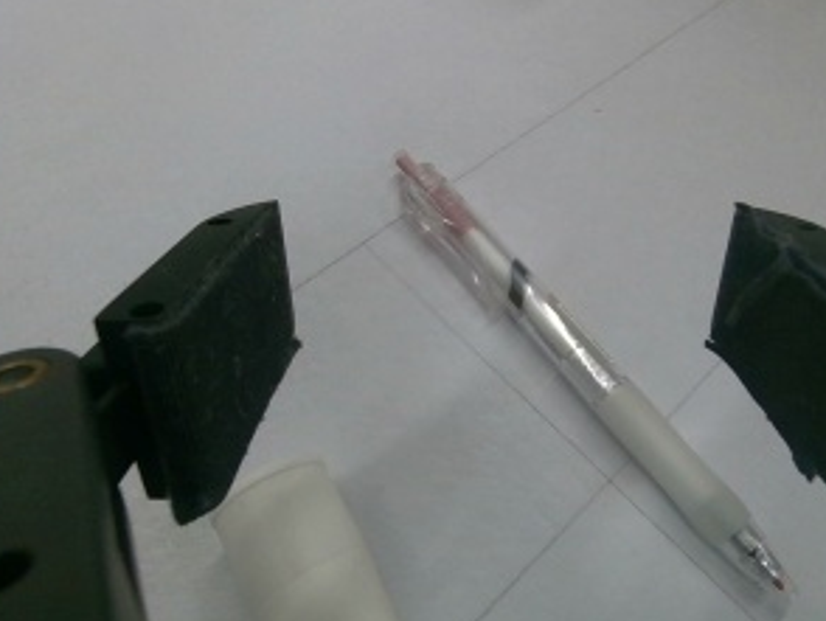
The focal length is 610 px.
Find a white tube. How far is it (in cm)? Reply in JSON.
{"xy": [299, 560], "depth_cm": 11.0}
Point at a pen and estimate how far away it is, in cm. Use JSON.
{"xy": [715, 510], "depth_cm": 13.4}
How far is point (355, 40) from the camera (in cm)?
22.2
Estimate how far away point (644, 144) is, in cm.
19.7
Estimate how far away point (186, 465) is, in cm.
7.7
